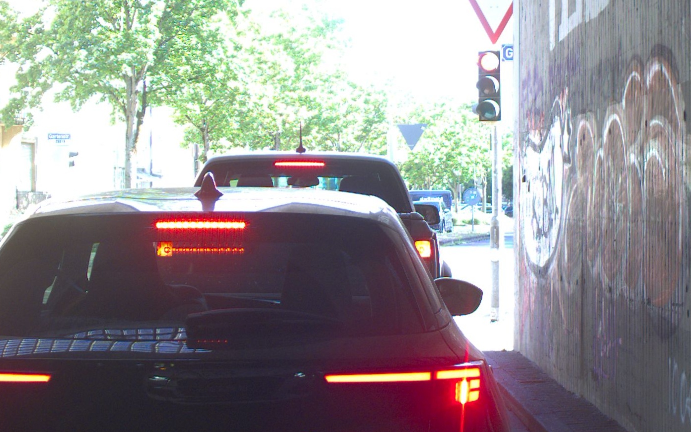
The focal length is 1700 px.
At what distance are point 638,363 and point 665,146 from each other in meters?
1.55

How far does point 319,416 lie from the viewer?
14.2 ft

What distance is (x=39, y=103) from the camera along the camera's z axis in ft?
192

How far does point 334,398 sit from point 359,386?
0.40 feet

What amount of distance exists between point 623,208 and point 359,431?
6764mm

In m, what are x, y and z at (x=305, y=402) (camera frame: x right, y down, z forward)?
(-0.10, 0.47, 4.35)

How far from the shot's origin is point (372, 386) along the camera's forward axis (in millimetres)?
4344

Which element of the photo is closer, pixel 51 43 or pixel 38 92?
pixel 51 43

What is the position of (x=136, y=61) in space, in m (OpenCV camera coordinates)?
(-6.60, -4.85, 53.95)

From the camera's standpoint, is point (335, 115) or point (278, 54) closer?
point (278, 54)

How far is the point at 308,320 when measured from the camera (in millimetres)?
5135

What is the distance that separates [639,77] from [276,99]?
186 feet

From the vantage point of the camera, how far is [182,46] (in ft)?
187

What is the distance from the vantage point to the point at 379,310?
463 cm

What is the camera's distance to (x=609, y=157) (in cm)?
1140

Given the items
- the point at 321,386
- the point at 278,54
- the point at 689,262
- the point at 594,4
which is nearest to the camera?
the point at 321,386

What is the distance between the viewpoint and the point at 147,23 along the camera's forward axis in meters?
57.6

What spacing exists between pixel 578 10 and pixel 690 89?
3881mm

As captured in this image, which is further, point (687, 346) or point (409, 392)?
point (687, 346)

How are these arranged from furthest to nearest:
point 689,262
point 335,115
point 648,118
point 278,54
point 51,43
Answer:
point 335,115 > point 278,54 > point 51,43 > point 648,118 > point 689,262

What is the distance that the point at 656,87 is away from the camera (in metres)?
9.66

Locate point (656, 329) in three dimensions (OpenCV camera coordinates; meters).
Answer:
(1.78, 0.64, 9.70)

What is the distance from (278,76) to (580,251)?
57.3 metres
